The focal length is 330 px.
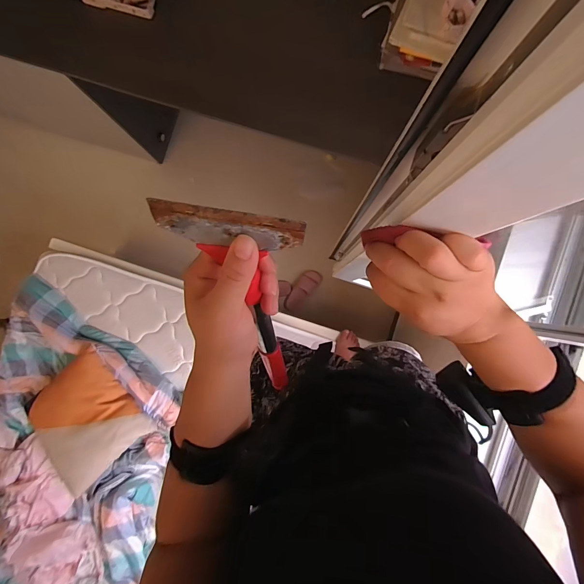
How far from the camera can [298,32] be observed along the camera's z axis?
137.9 cm

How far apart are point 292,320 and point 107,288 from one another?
2.552ft

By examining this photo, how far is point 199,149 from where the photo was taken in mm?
1794

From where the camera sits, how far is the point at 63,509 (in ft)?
4.281

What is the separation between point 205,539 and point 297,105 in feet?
5.694

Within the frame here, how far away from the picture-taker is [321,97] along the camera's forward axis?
156.5 centimetres

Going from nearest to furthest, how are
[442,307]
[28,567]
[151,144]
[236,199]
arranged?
[442,307] < [28,567] < [151,144] < [236,199]

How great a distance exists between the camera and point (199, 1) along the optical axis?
4.164 ft

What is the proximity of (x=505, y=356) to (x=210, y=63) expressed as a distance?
1.678m

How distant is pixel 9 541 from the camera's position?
48.86 inches

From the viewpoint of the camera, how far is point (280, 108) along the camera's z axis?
5.291 feet

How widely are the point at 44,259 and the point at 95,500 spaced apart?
95.2 cm

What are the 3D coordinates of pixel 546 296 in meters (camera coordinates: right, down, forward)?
(0.682, 0.012, 0.881)

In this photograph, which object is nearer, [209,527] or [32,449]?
[209,527]

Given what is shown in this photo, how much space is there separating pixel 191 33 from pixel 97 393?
58.32 inches

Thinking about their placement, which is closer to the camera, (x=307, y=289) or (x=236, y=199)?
(x=307, y=289)

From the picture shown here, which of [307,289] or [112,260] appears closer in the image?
[112,260]

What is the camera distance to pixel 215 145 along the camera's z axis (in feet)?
5.866

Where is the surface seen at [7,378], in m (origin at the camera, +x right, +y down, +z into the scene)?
(-1.129, 0.344, 1.301)

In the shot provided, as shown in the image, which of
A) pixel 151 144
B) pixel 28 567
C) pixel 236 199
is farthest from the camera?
pixel 236 199

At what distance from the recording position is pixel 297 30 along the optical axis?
137.6 centimetres

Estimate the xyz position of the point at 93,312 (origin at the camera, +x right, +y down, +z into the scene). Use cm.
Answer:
(-81.8, 8.2, 134.9)

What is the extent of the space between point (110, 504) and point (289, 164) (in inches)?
68.31
